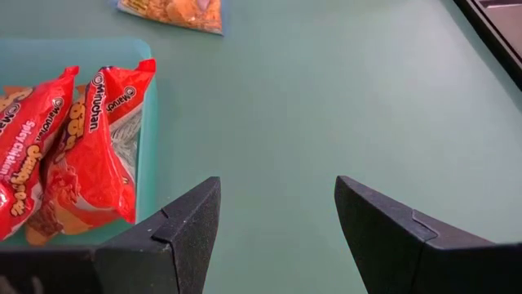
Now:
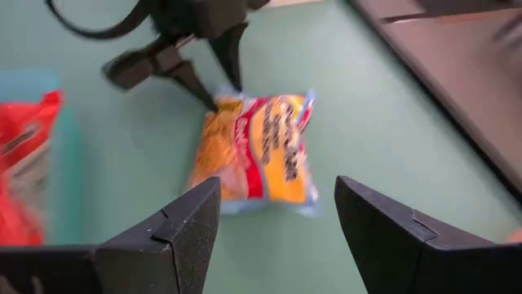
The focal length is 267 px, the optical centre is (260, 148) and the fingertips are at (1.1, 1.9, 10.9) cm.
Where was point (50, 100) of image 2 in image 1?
[145, 67]
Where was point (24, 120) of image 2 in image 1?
[124, 84]
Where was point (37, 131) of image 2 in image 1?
[133, 94]
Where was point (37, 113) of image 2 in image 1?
[135, 79]
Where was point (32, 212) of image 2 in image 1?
[124, 166]
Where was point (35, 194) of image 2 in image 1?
[127, 150]
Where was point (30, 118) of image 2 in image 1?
[129, 83]
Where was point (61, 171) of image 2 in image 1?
[147, 132]
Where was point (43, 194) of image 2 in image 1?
[133, 151]
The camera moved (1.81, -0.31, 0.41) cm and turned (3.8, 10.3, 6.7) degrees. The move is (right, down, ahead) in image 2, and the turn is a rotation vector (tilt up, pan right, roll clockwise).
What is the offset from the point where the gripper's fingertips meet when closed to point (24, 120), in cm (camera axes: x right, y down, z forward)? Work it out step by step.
In image 1: (124, 84)
Lens distortion: small, but the point shifts too little to triangulate reliably
Estimated depth ≈ 18.5 cm
Right of the camera ≈ -16.6 cm
Down from the camera ≈ -1.9 cm
Offset = (right, down, depth) - fingertips = (-16.6, -1.9, 18.5) - (1.1, 1.9, 10.9) = (-17.7, -3.8, 7.6) cm
Would the fingertips close on that exact spot? no
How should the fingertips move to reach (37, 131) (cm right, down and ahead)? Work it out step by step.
In image 1: (133, 94)
Lens distortion: small, but the point shifts too little to triangulate reliably
Estimated depth ≈ 19.0 cm
Right of the camera ≈ -16.1 cm
Down from the camera ≈ -1.2 cm
Offset = (right, down, depth) - fingertips = (-16.1, -1.2, 19.0) - (1.1, 1.9, 10.9) = (-17.2, -3.1, 8.1) cm
Would the fingertips close on that exact spot? no
